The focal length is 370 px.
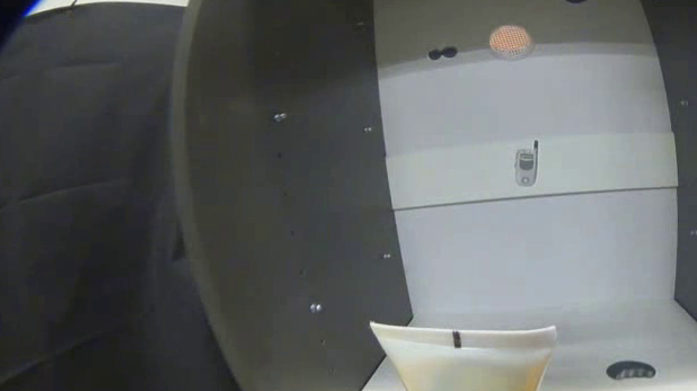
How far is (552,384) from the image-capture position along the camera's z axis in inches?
8.91

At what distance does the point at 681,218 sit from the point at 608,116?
0.160m

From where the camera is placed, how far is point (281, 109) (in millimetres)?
276

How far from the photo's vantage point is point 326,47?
1.138 feet

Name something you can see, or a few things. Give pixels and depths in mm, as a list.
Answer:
- back panel [528, 239]: 381 mm
- open cabinet [280, 183]: 267 mm
- cell phone [526, 165]: 380 mm

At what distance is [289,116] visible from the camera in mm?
286

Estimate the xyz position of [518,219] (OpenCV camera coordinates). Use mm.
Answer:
(191, 28, 386)

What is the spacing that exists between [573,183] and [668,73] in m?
0.197

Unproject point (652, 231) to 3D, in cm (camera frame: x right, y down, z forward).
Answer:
(33.5, 3.3, 31.1)

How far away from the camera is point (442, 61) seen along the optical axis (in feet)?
1.395

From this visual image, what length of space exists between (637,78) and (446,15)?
0.254m

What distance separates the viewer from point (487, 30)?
1.311ft

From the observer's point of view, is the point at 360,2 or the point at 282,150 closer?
the point at 282,150

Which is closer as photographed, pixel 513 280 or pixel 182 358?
pixel 513 280

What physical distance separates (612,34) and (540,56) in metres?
0.101

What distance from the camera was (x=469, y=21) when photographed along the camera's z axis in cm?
41.0

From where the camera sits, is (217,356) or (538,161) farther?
(217,356)

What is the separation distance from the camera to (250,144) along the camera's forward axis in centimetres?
24.2
